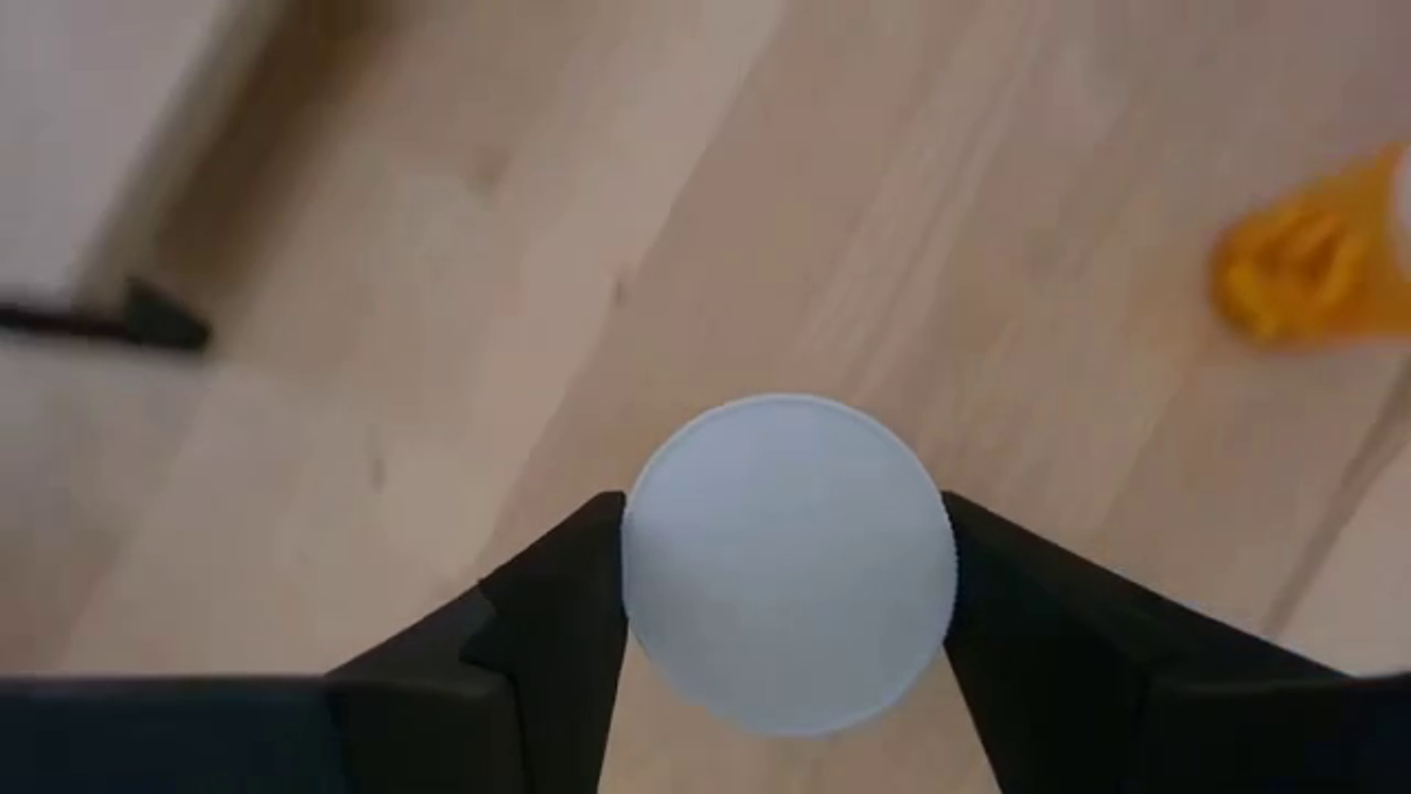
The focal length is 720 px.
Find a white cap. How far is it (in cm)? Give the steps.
Location: (788, 561)
Endpoints: (789, 395), (789, 735)
Size in pixels = 735 - 395 = 340 px
True size ~ 4.3 cm
Distance = focal length * true size / size in pixels = 720 * 4.3 / 340 = 9.1 cm
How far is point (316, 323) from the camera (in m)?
0.20
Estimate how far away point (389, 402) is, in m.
0.20
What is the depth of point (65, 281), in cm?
15.8
